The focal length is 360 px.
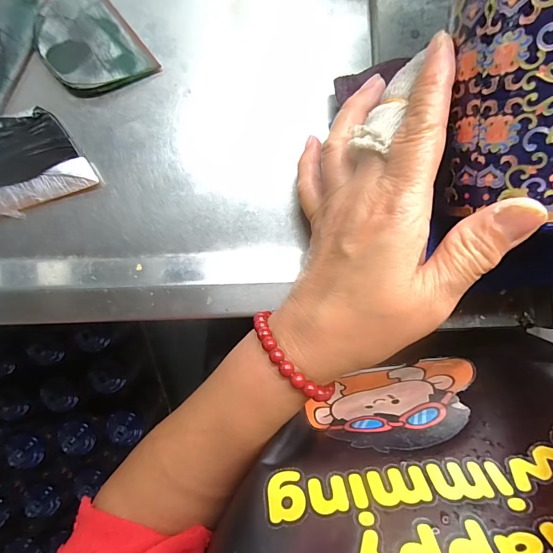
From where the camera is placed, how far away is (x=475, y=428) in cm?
19.0

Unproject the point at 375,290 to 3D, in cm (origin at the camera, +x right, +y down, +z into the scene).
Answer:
(4.2, 0.6, 15.8)

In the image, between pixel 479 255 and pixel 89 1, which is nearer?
pixel 479 255

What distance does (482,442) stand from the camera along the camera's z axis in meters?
0.182

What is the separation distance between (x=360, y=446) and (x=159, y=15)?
296mm

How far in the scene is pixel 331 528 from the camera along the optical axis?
0.495ft

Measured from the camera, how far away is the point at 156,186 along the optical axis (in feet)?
0.789

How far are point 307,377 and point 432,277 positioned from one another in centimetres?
7.4

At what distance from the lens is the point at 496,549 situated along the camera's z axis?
142 mm

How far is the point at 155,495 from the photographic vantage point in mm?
219

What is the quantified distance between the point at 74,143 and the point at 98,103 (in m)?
0.032

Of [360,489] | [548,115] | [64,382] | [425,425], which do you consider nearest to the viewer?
[548,115]

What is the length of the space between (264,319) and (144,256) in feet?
0.338

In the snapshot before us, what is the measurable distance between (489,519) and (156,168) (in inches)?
10.16

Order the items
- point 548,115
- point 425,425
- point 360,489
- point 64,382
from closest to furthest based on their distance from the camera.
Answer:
point 548,115, point 360,489, point 425,425, point 64,382

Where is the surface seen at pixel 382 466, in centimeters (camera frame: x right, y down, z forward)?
(5.0, 9.1, 17.3)

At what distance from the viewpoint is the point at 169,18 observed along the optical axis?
9.55 inches

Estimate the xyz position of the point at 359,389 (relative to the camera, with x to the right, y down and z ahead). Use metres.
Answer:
(0.060, 0.083, 0.266)

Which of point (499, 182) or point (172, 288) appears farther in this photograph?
point (172, 288)

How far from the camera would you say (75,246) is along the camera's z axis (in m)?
0.242

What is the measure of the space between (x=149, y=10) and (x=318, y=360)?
25.3cm

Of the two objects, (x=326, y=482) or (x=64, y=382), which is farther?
(x=64, y=382)

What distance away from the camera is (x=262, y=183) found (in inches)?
9.82
